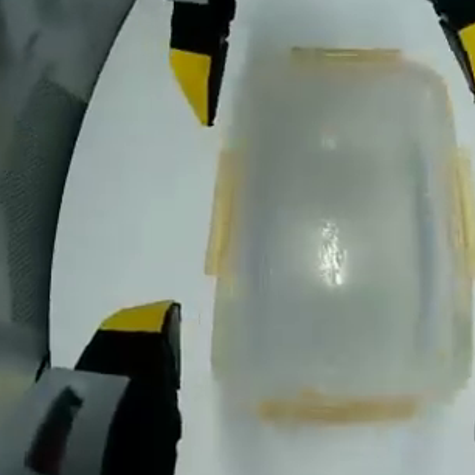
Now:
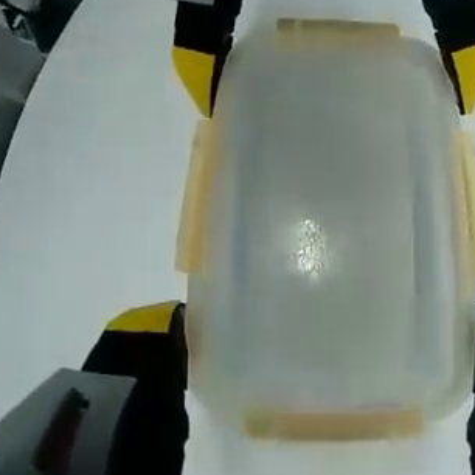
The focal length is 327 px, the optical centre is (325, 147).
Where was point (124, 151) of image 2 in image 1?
[244, 24]
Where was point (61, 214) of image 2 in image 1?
hidden
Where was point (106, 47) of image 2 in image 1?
out of view
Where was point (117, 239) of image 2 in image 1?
[246, 72]
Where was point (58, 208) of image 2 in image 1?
hidden
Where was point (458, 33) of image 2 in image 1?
moved
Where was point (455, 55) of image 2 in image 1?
moved
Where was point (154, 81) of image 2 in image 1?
out of view
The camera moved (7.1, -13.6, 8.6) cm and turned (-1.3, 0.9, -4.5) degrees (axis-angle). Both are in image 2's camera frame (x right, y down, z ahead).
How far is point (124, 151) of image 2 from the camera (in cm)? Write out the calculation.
Match in image 1: (244, 24)
Lens distortion: too large to triangulate
Estimated depth ≈ 20.4 cm
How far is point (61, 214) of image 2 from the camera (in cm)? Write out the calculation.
Match in image 1: hidden, so can't triangulate
Estimated depth ≈ 17.9 cm
